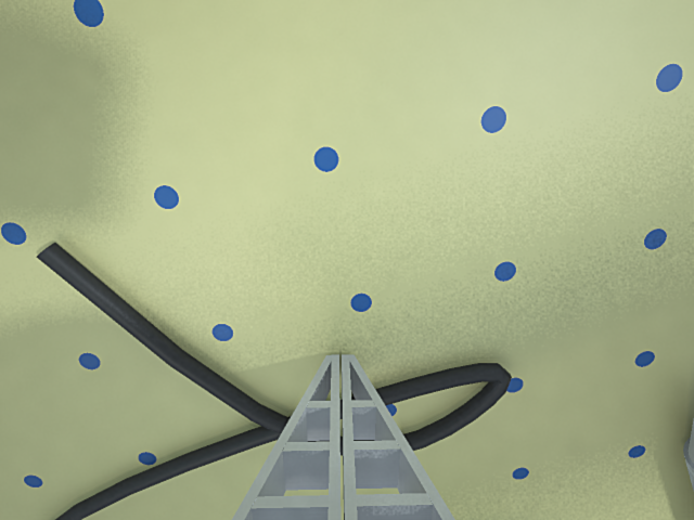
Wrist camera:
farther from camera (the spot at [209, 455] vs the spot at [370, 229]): The spot at [209, 455]
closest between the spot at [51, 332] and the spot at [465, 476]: The spot at [51, 332]
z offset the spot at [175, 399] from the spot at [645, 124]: 26 mm
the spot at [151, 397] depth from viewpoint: 118 mm
